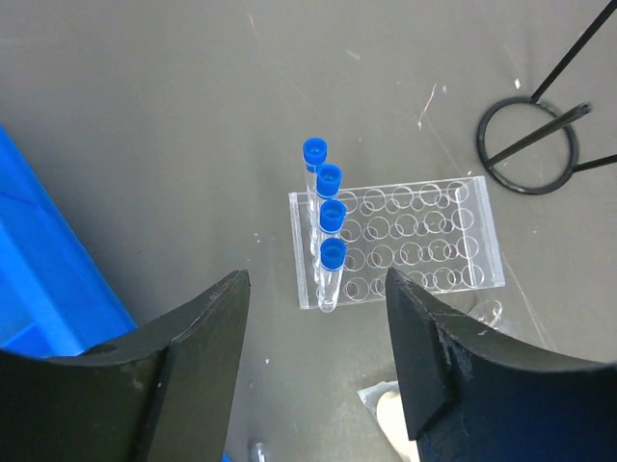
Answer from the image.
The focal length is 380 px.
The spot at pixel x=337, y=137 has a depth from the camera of 11.5 in.
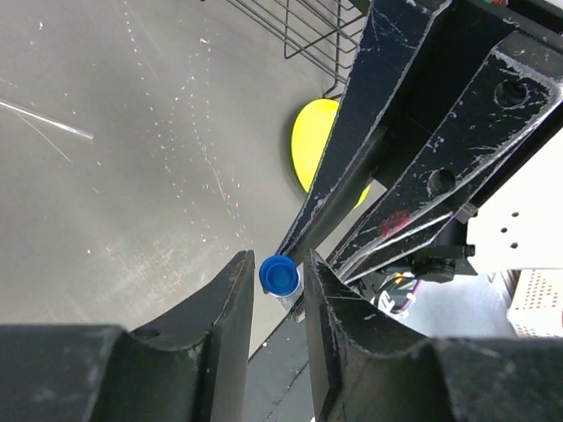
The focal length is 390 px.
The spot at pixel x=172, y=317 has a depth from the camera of 3.3 in.
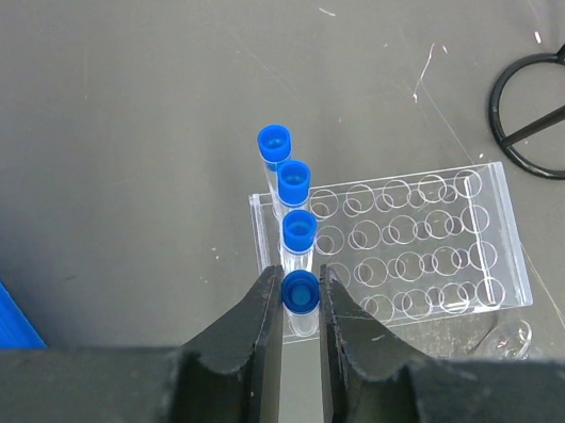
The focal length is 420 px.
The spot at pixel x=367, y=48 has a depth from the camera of 10.4 in.
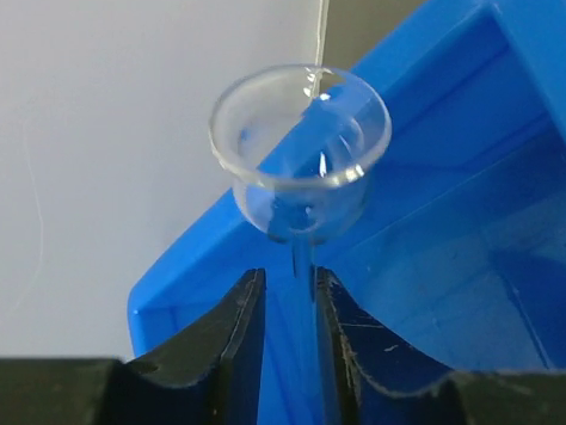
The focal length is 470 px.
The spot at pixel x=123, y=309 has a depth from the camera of 9.5 in.
